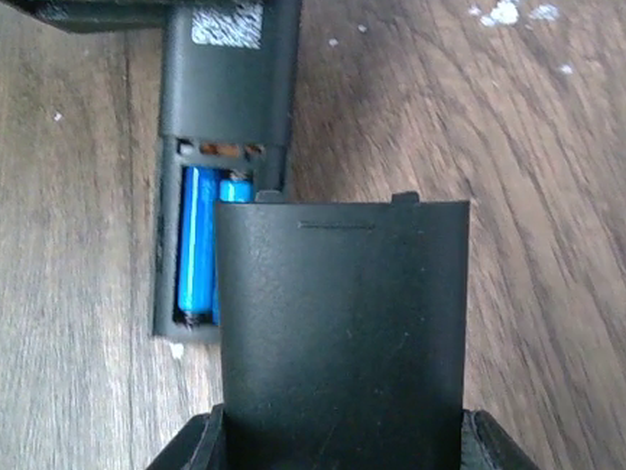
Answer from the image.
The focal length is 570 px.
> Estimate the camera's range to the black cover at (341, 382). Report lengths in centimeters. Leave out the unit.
8.4
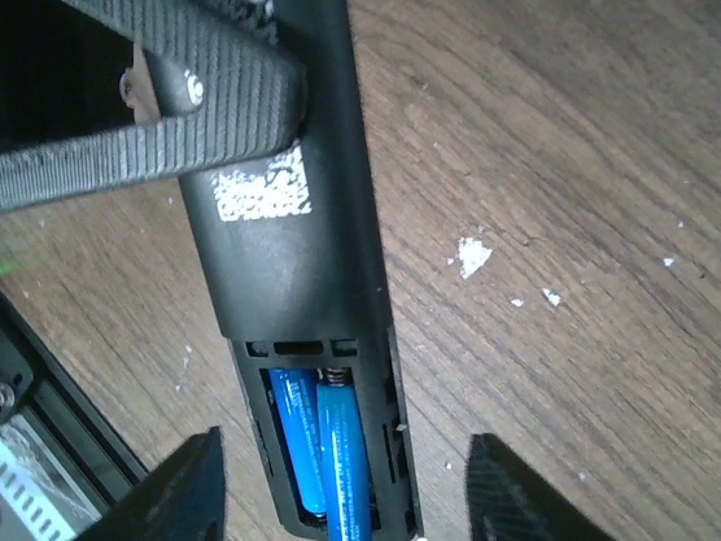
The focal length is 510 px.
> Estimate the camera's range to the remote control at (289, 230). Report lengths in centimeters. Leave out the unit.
9.5
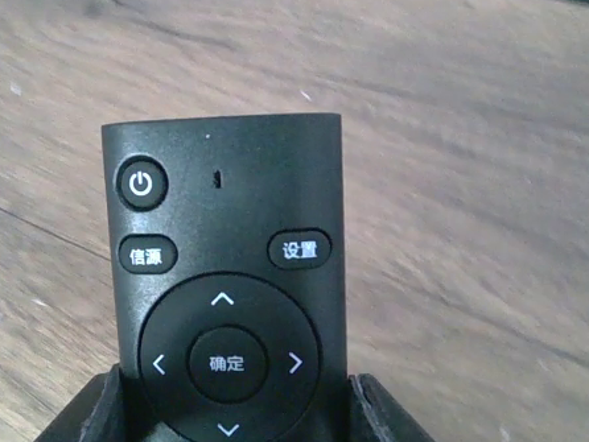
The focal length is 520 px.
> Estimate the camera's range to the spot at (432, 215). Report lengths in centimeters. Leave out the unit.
24.3
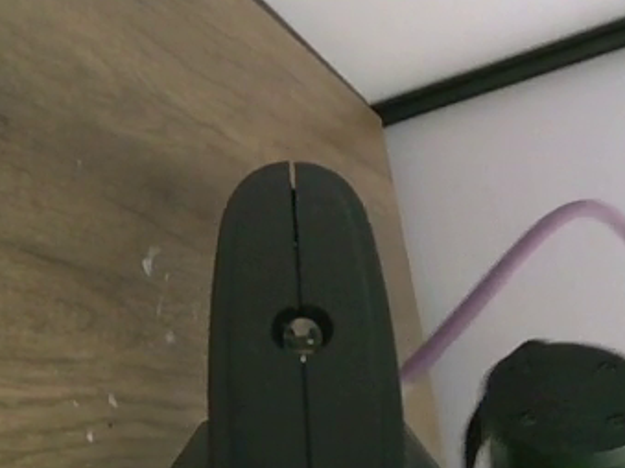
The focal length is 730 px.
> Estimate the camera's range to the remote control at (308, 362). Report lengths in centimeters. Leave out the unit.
6.2
